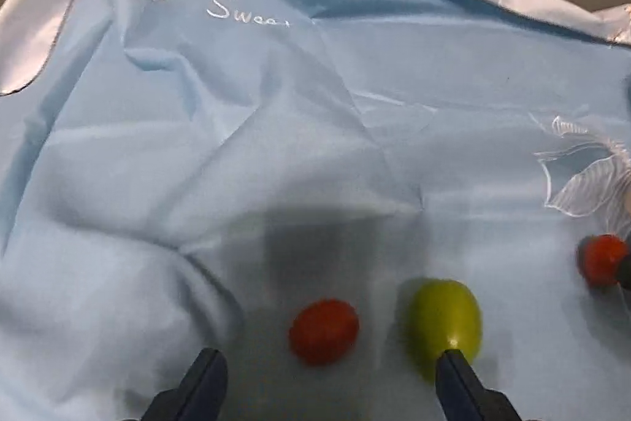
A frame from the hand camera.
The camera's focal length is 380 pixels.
Which direction, as seen by the camera, would carry the dark red round tomato at <324, 330> away from the smooth green oval fruit at <443, 316> rather than toward it: right or left? Left
If a bug swapped left and right in a detector, which object would it wrongly call the right one, the dark red round tomato at <324, 330> or the smooth green oval fruit at <443, 316>? The dark red round tomato
